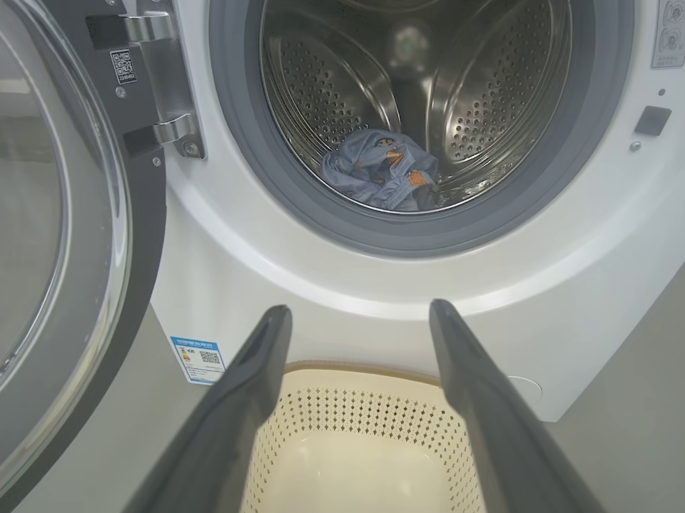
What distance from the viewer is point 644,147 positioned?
0.260m

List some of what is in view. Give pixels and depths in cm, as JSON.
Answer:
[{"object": "open door", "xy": [21, 249], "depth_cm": 20.8}]

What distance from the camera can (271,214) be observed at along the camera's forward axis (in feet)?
1.173

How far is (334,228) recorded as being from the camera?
1.176 feet

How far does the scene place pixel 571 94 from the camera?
0.861 feet

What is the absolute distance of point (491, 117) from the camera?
510mm

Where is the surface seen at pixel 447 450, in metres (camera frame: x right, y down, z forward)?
(0.135, 0.250, 0.441)

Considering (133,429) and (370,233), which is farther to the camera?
(133,429)

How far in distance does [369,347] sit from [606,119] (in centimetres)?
33.3

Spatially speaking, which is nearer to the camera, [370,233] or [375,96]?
[370,233]

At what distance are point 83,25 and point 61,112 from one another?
53 millimetres

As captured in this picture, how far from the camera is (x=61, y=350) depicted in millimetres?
203

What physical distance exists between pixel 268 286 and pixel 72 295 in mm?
189

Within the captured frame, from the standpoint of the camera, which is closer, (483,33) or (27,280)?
(27,280)

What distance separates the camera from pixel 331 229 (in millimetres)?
359

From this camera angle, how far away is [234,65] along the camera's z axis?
0.274 meters

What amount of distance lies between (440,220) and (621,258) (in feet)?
0.570

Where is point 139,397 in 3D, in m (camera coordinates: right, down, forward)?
(-0.308, 0.215, 0.551)
